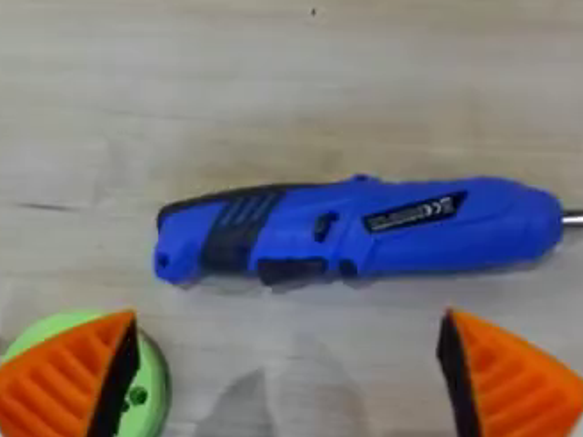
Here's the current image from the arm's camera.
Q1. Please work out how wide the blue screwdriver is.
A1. 5.1 centimetres

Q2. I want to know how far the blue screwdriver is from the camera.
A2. 31.7 centimetres

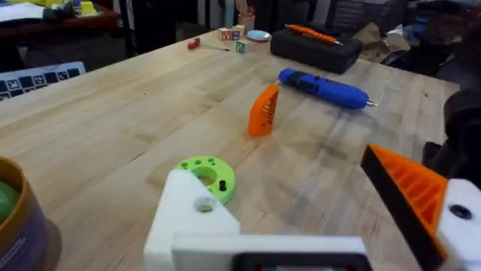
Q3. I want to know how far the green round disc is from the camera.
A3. 39.1 centimetres

